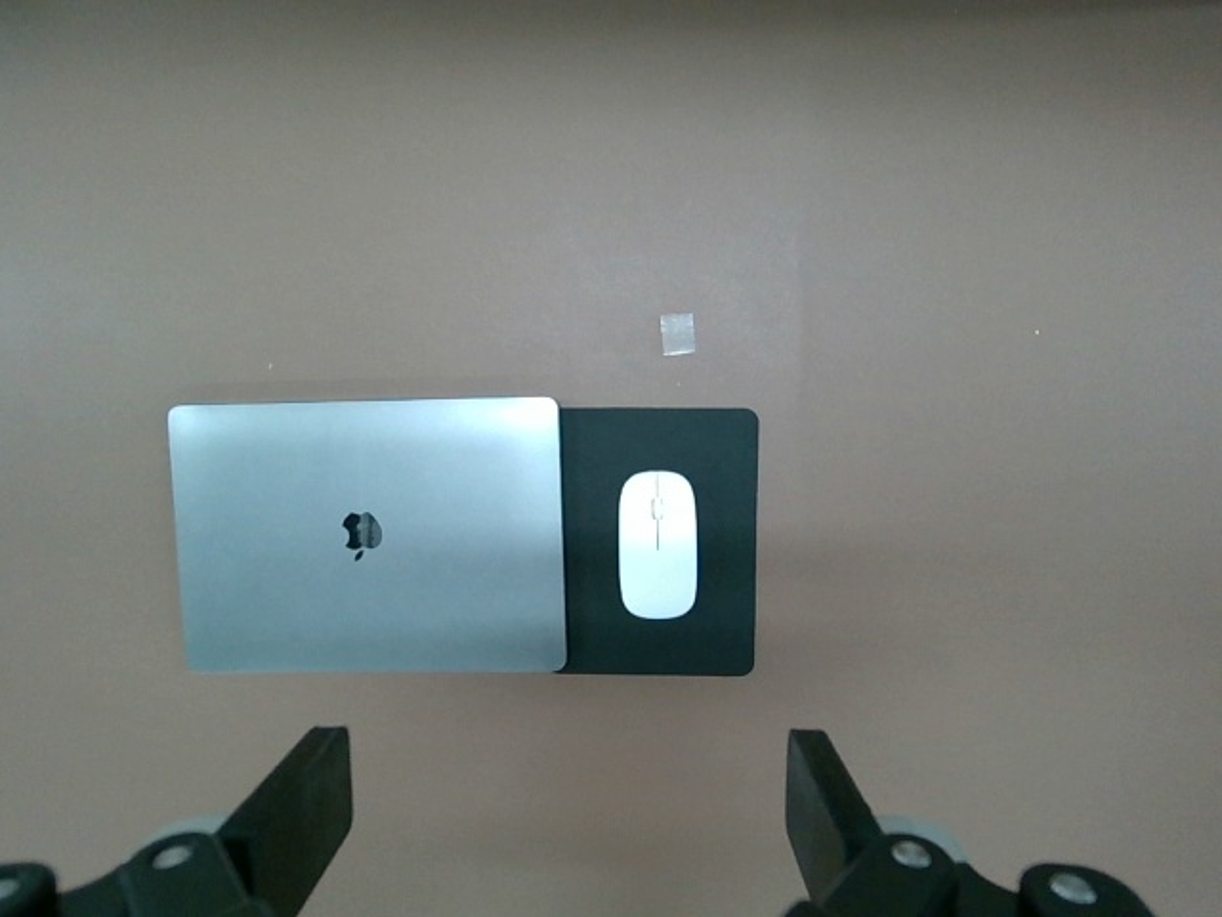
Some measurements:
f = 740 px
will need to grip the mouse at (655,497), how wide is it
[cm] 5.8 centimeters
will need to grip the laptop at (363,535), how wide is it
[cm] 20.6 centimeters
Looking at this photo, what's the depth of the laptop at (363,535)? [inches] 22.1 inches
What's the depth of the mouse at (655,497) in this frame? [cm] 56.2 centimeters
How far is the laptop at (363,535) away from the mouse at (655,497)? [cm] 22.4 centimeters
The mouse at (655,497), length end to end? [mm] 113 millimeters
